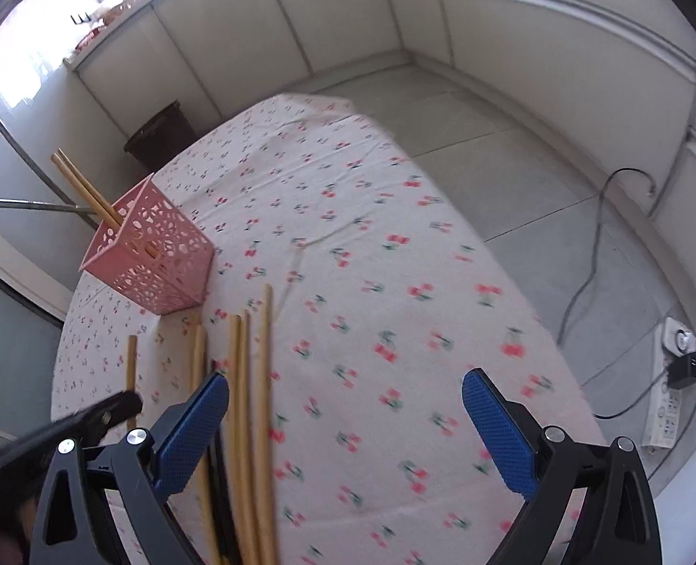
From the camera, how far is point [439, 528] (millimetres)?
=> Looking through the camera, point [439, 528] is about 106 millimetres away.
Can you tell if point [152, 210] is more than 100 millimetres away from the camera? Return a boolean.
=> true
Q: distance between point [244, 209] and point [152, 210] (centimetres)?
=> The direct distance between point [244, 209] and point [152, 210] works out to 10.7 centimetres.
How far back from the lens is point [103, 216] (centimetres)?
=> Relative to the camera, point [103, 216] sits at a depth of 19.0 centimetres.
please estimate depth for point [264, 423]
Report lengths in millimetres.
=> The distance between the lens and point [264, 423] is 162 millimetres.
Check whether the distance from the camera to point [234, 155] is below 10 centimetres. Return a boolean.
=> false
